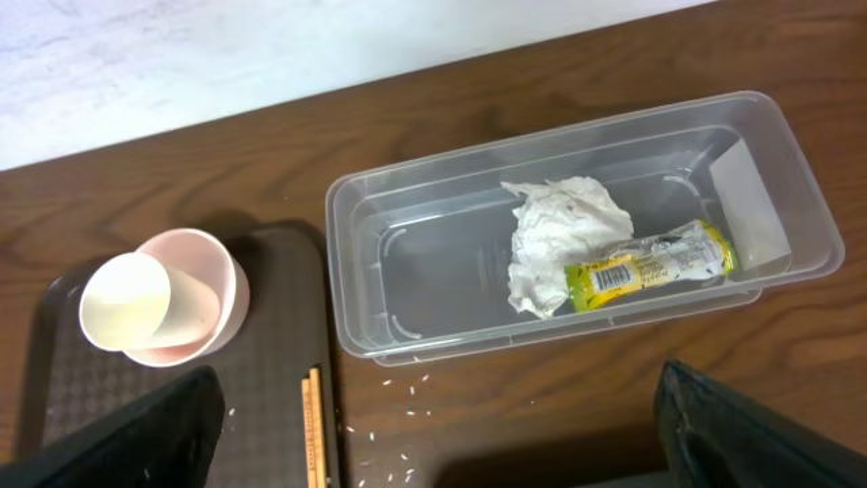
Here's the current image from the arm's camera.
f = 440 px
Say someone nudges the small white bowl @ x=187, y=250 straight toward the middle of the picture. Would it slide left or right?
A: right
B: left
A
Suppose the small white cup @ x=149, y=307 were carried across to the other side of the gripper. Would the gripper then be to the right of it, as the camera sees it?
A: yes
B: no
B
